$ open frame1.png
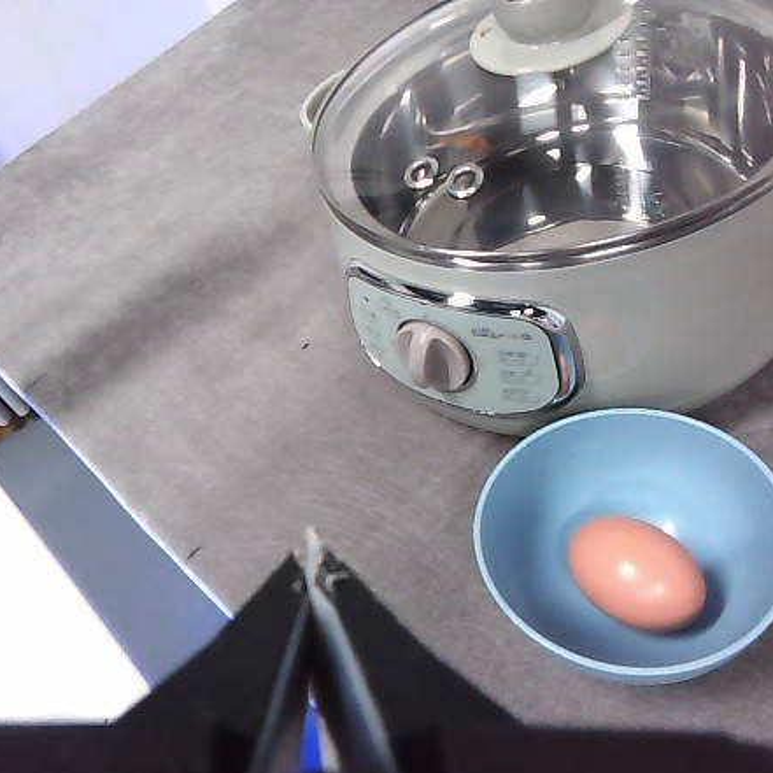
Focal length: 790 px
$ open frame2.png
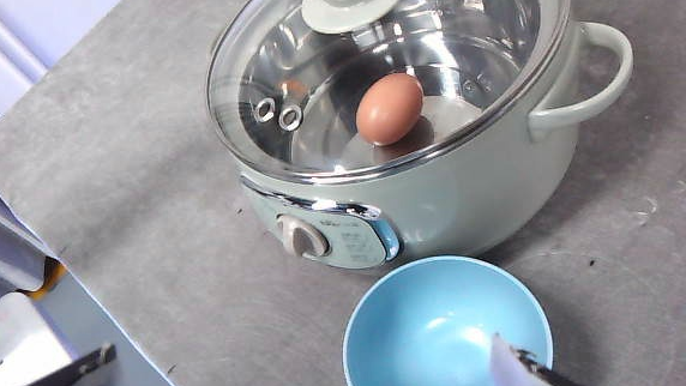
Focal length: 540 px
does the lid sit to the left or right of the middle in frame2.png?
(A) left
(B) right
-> B
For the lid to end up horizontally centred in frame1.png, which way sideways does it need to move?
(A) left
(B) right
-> A
